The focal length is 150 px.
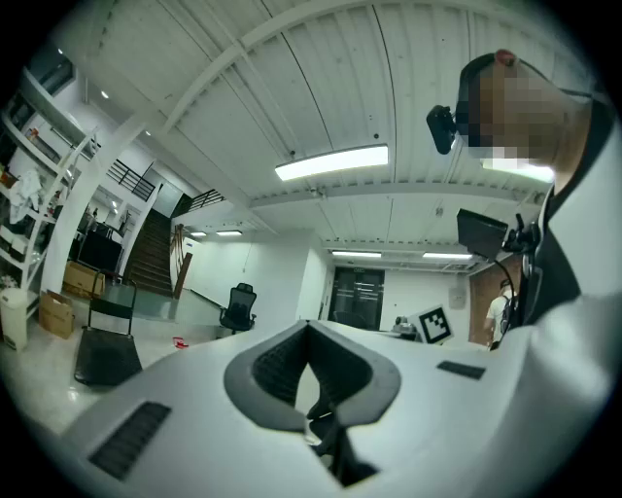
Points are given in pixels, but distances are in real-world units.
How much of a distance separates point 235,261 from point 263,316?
81.22 inches

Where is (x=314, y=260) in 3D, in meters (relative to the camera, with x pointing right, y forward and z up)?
(0.157, 3.780, -0.291)

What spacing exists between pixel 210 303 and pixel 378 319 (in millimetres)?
5548

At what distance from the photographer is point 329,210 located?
279.3 cm

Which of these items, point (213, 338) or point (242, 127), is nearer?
point (242, 127)

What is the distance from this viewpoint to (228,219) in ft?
13.167

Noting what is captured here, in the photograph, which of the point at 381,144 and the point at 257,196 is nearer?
the point at 381,144

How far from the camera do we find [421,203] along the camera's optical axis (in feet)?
6.554

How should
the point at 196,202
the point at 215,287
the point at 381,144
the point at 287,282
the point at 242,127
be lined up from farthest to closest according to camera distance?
the point at 196,202
the point at 215,287
the point at 287,282
the point at 242,127
the point at 381,144

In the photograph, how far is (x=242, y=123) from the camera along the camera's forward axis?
1362mm

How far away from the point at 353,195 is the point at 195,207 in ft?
18.961

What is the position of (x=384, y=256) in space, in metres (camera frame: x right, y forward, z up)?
(2.342, 4.232, -0.227)

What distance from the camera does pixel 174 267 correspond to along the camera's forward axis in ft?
12.028

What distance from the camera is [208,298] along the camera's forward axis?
4.265m

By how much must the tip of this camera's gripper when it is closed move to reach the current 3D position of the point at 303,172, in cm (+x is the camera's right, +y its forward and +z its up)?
(-5.8, 140.3, 89.5)

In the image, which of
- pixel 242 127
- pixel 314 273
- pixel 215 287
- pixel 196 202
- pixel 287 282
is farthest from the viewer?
pixel 196 202

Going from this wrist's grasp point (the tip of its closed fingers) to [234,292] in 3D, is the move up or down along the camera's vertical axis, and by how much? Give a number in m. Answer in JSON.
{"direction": "down", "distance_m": 0.790}

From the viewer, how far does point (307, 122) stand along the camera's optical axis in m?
1.291

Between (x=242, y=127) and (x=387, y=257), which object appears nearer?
(x=242, y=127)

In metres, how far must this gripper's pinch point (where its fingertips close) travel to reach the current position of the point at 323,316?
5.390

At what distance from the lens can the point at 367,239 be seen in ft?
11.729

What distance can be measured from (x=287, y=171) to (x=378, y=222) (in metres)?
2.100

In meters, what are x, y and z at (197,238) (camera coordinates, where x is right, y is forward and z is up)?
(-4.998, 5.748, 0.461)

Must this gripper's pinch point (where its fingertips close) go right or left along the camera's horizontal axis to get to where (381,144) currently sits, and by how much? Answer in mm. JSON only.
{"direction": "right", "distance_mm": 636}

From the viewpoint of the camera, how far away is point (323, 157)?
1.280 meters

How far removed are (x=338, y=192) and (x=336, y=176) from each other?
236 millimetres

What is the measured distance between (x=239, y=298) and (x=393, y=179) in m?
3.258
